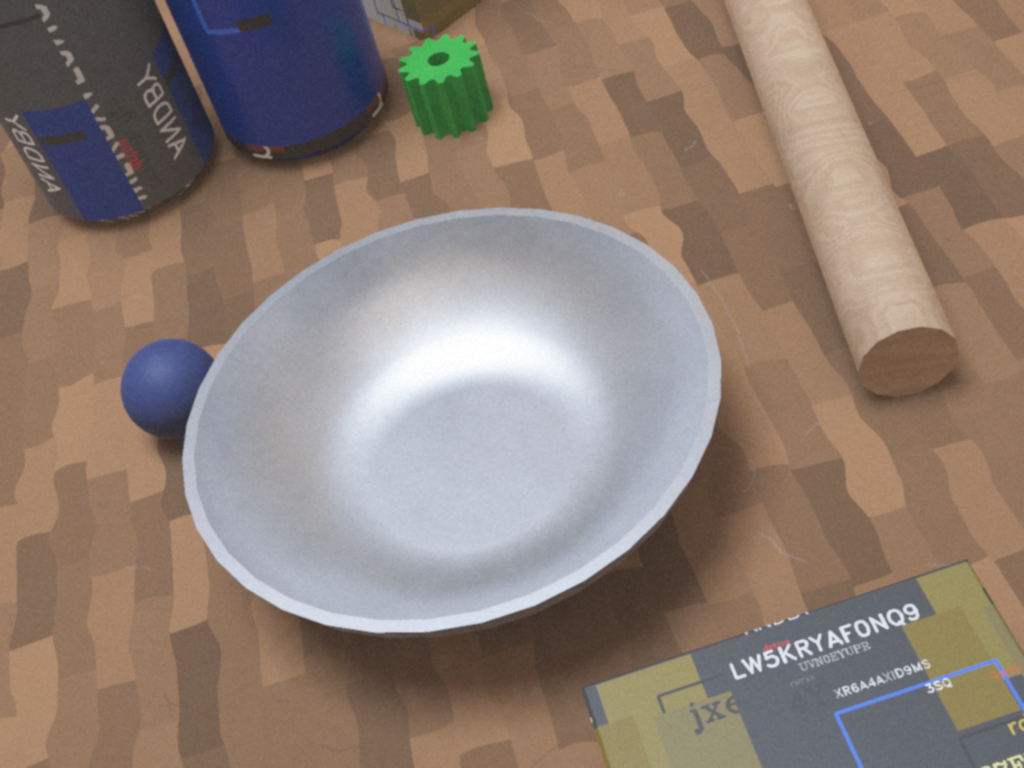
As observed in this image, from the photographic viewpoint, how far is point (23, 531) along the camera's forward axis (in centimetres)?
37.3

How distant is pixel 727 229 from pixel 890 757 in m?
0.187

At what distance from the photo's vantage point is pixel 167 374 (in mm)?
364

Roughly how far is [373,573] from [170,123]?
188 millimetres

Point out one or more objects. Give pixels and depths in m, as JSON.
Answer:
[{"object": "ball", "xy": [164, 385], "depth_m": 0.364}, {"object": "bowl", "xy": [452, 422], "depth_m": 0.362}]

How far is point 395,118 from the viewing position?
1.528ft

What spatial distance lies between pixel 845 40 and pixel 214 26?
8.03 inches

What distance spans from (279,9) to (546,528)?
18.9 centimetres

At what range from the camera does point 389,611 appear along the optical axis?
0.314 meters

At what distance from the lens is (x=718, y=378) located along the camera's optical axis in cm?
31.4

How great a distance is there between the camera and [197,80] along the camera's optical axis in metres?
0.508

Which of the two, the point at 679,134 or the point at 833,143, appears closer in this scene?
the point at 833,143

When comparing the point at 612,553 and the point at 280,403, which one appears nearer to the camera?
the point at 612,553

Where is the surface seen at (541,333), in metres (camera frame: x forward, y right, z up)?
(0.371, 0.008, 0.014)

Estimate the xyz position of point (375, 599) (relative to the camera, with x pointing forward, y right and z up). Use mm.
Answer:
(320, -33, -51)

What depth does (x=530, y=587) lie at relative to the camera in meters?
0.314

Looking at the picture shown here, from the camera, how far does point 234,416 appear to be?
35.1cm

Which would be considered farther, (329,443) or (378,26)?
(378,26)
